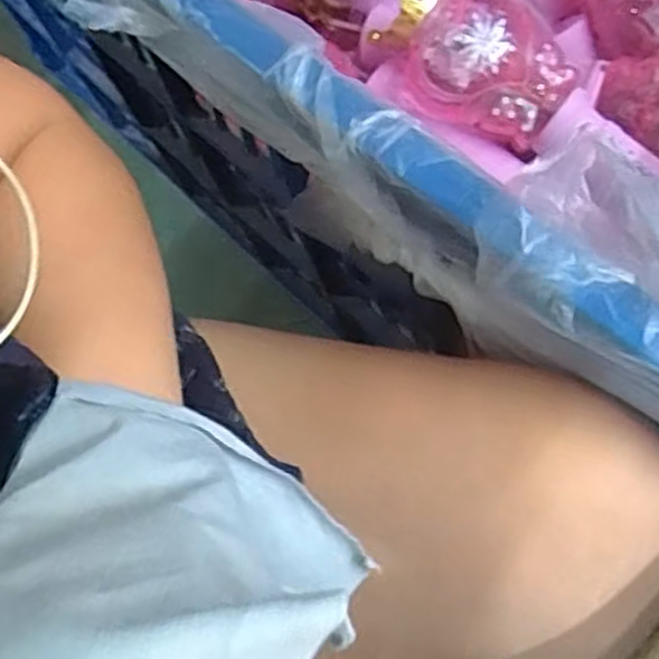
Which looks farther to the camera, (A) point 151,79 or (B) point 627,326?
(A) point 151,79

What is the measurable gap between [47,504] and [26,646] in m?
0.061

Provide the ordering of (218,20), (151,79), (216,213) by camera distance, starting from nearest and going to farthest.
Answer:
(218,20) → (151,79) → (216,213)

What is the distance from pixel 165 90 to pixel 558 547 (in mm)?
414

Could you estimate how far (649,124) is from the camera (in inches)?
19.73

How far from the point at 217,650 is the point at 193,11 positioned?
298mm

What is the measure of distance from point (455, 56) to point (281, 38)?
17.2 cm

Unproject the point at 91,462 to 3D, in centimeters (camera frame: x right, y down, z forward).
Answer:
(-6.8, 3.8, 24.4)

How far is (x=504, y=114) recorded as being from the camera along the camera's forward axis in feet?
1.621

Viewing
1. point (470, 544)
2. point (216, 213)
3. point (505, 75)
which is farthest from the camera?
point (216, 213)

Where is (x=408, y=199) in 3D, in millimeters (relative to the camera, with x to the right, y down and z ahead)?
(35, -56, 341)

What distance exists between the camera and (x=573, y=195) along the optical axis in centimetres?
30.4

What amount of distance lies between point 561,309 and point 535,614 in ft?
0.401

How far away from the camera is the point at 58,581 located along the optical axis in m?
0.193

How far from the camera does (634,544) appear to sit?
0.307 metres

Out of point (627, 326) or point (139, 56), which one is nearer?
point (627, 326)

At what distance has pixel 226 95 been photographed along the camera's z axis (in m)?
0.396

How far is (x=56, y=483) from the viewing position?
23.8 centimetres

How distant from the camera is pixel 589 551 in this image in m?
0.307

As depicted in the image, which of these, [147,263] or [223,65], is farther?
[223,65]

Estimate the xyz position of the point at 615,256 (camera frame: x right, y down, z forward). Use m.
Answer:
(0.111, -0.028, 0.300)

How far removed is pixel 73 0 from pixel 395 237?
0.201m

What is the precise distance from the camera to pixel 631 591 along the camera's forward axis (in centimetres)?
31.0
